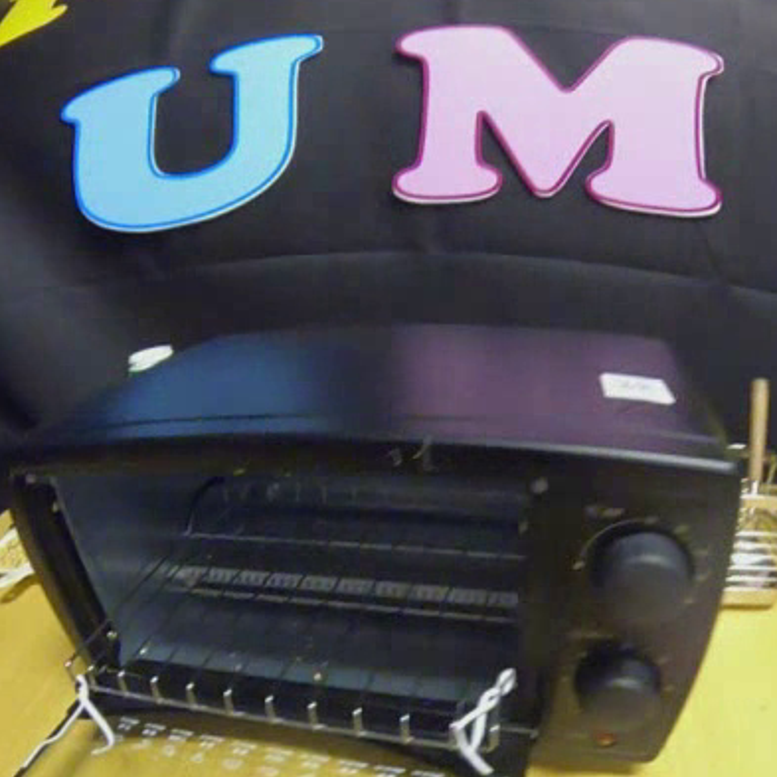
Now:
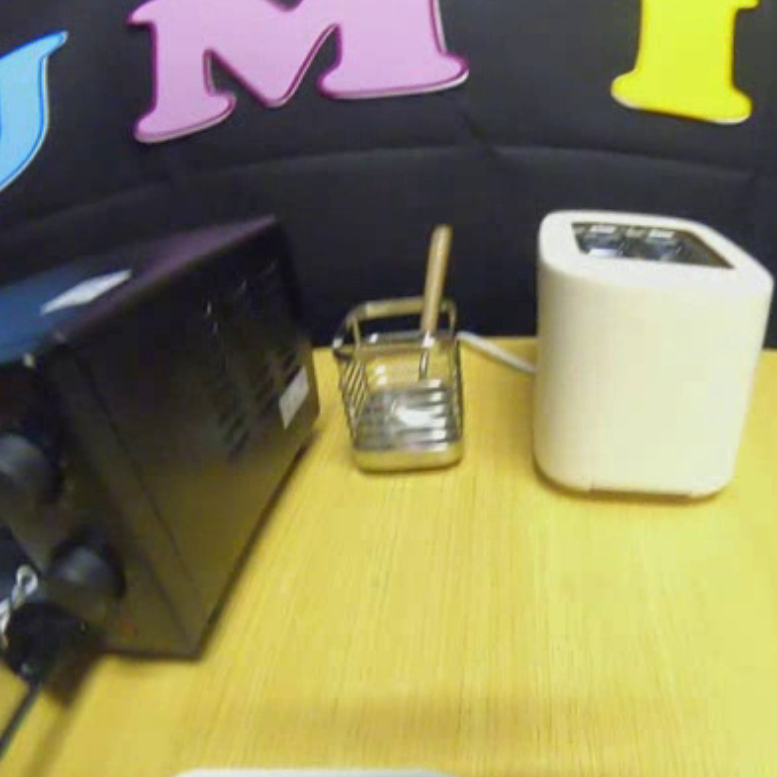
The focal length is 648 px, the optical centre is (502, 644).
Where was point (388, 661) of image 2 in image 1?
out of view
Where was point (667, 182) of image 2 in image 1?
out of view
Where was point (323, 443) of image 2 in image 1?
hidden
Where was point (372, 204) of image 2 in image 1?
[617, 325]
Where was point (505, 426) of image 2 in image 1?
out of view
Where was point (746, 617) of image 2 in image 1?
out of view
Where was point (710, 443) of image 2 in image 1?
out of view
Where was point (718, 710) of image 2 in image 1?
out of view
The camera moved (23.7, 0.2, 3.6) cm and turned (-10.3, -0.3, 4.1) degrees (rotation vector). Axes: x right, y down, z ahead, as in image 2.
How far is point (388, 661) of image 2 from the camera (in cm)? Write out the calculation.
Same point in image 1: out of view, so can't triangulate
Estimated depth ~ 31.1 cm
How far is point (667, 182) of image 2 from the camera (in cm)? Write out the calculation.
Same point in image 1: out of view, so can't triangulate
Estimated depth ~ 52.0 cm
